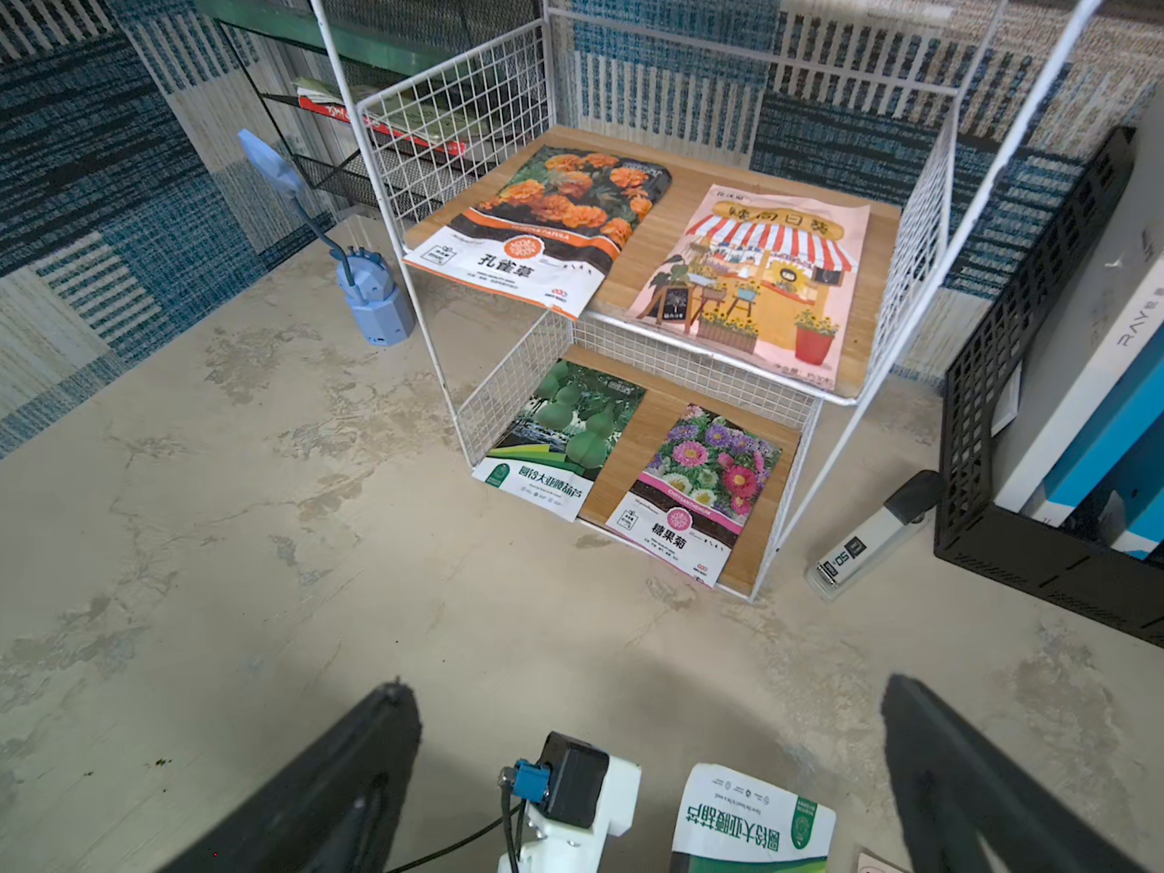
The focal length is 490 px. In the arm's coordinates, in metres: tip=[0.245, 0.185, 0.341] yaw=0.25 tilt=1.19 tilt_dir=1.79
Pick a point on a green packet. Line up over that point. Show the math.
Green packet: at (750, 828)
Going straight down, the gripper lands at: (620, 847)
Error right in the picture ~ 0.091 m
Error up in the picture ~ 0.011 m
Picture right, in the arm's axes = (cos(yaw), sin(yaw)) = (cos(0.25), sin(0.25)) = (0.969, 0.247)
Picture up, in the arm's axes = (-sin(yaw), cos(yaw)) = (-0.247, 0.969)
Move = error right * picture right + error up * picture up = 0.091 * (0.969, 0.247) + 0.011 * (-0.247, 0.969) = (0.085, 0.033) m
Goal = tip + move = (0.245, 0.185) + (0.085, 0.033) = (0.330, 0.218) m
Distance to move = sqrt(0.085**2 + 0.033**2) = 0.091 m
Lined up already (within 0.02 m)? 0.091 >= 0.02, so no
